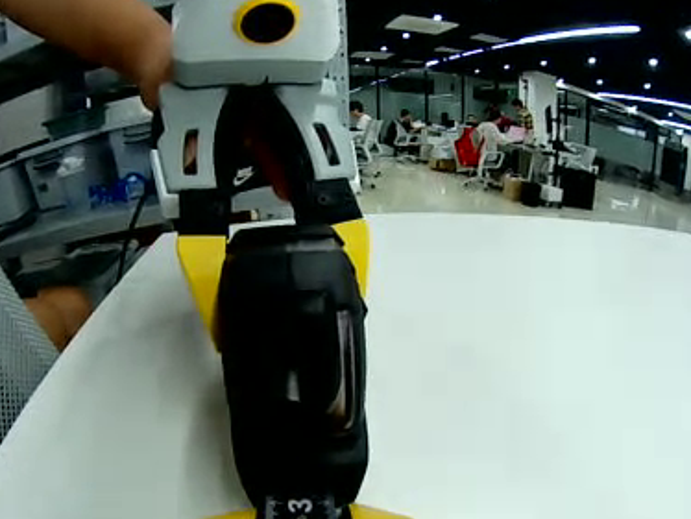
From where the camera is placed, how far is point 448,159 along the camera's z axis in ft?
16.96

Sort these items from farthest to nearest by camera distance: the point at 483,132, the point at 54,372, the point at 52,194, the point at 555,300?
1. the point at 483,132
2. the point at 52,194
3. the point at 555,300
4. the point at 54,372

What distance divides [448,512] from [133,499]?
0.12 meters

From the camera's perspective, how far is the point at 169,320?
0.24m

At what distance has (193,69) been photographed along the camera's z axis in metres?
0.15

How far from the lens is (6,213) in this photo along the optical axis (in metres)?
1.00

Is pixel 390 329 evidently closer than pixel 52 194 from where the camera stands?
Yes

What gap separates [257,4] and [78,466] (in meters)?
0.21

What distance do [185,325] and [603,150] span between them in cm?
652.2

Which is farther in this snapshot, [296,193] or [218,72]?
[296,193]

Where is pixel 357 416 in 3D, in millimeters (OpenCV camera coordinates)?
(4, 47, 112)

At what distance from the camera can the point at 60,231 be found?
852 millimetres

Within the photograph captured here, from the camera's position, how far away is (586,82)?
4878mm

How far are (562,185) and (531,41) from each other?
2561 mm

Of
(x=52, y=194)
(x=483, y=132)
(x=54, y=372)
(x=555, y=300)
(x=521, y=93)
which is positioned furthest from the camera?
(x=521, y=93)

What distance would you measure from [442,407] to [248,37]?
0.605 ft

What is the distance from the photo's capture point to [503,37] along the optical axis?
15.869 ft

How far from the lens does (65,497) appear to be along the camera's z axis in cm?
10.4

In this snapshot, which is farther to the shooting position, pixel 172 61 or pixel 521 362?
pixel 521 362

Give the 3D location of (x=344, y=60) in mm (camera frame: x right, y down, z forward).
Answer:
(8, -477, 844)

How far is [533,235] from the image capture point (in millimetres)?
438

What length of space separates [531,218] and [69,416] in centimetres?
56.9

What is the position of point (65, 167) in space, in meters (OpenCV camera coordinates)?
(-0.773, -0.301, 0.883)
